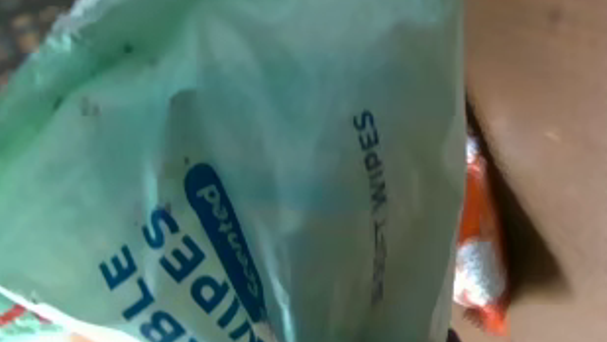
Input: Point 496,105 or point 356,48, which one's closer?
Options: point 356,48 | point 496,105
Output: point 356,48
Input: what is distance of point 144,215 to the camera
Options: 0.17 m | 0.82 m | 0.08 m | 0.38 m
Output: 0.08 m
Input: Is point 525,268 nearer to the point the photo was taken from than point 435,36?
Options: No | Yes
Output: No
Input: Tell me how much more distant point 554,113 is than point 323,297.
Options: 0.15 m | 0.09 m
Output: 0.09 m
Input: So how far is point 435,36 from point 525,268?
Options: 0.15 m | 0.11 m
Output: 0.15 m
